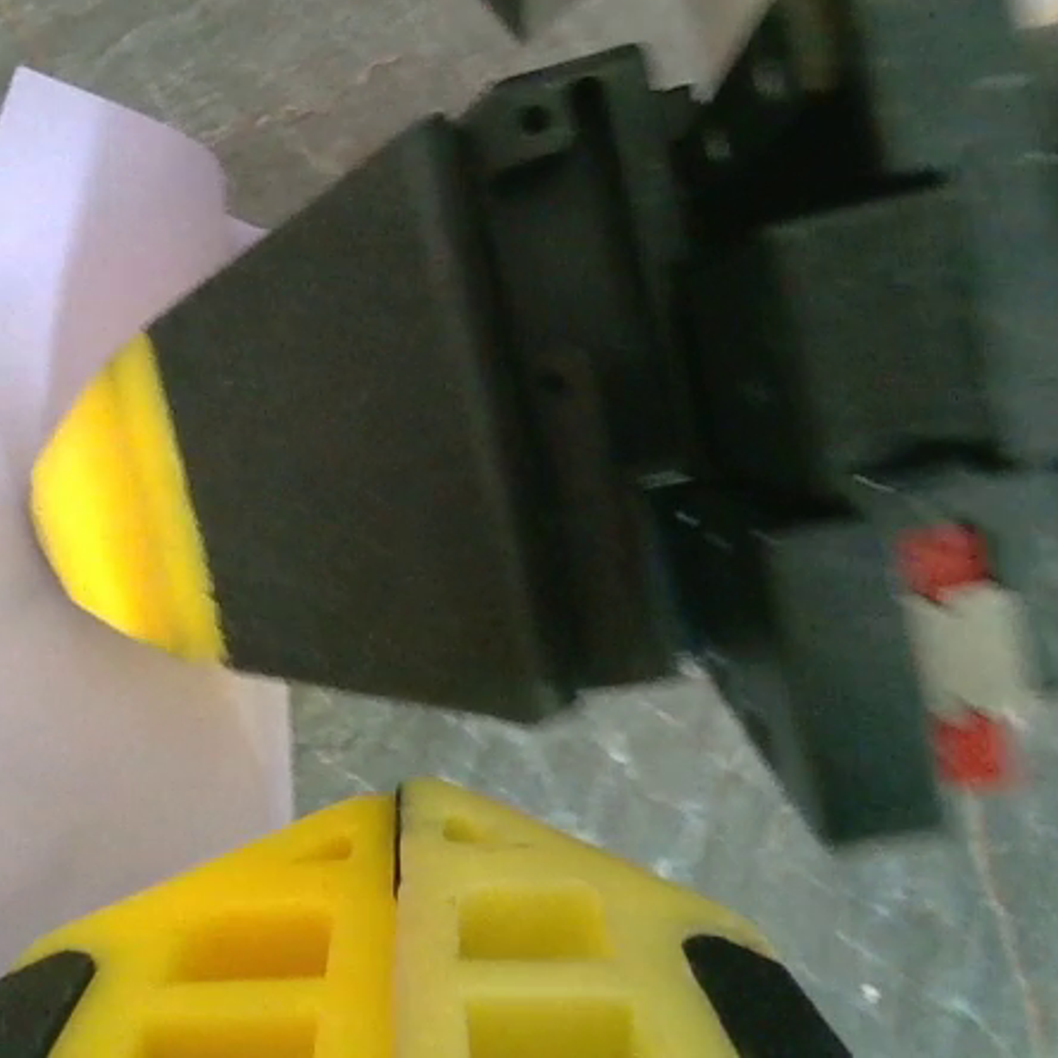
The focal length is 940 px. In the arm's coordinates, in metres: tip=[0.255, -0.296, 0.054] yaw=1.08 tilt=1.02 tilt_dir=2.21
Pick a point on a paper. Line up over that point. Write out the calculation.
Paper: at (10, 723)
Spot straight below the gripper: (415, 835)
Error right in the picture ~ -0.033 m
Error up in the picture ~ 0.014 m
Picture right, in the arm's axes = (cos(yaw), sin(yaw)) = (cos(1.08), sin(1.08)) = (0.471, 0.882)
Picture up, in the arm's axes = (-sin(yaw), cos(yaw)) = (-0.882, 0.471)
Move = error right * picture right + error up * picture up = -0.033 * (0.471, 0.882) + 0.014 * (-0.882, 0.471) = (-0.028, -0.023) m
New position = tip + move = (0.255, -0.296) + (-0.028, -0.023) = (0.227, -0.319) m
Distance to move = sqrt((-0.028)**2 + (-0.023)**2) = 0.036 m
Lined up to begin with (within 0.02 m)? 0.036 >= 0.02, so no
